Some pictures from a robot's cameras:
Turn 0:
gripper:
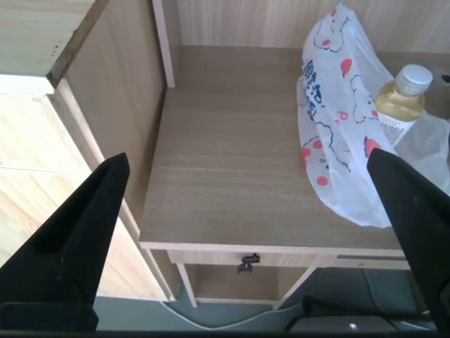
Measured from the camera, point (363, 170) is 44.5 centimetres away.
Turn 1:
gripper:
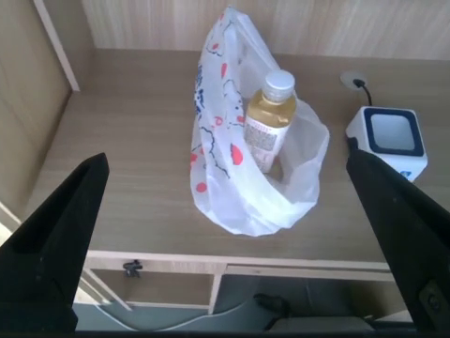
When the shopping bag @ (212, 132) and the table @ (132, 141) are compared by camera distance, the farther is the table.
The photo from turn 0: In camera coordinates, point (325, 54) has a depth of 52.2 centimetres.
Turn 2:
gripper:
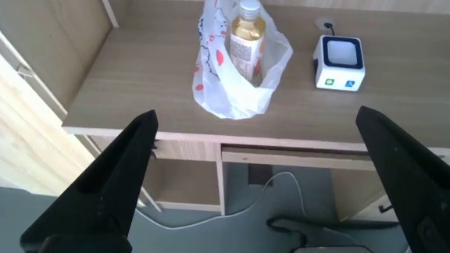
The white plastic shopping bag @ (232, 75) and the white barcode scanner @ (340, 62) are 26.2 centimetres apart.
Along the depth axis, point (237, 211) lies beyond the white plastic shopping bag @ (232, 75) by 66.7 centimetres.
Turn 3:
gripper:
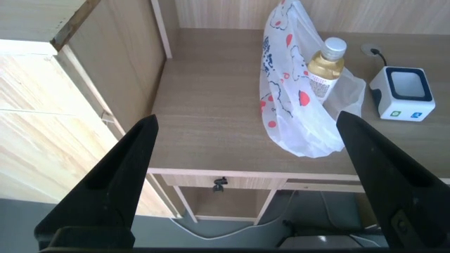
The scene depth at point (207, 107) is 56.1 centimetres.
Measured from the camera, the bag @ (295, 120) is 46.1 centimetres away.
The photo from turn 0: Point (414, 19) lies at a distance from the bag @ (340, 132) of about 39.9 centimetres.
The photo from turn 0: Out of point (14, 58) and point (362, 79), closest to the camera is point (14, 58).
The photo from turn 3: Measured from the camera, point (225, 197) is 105.2 centimetres away.
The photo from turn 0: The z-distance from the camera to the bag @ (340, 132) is 46.5 centimetres.
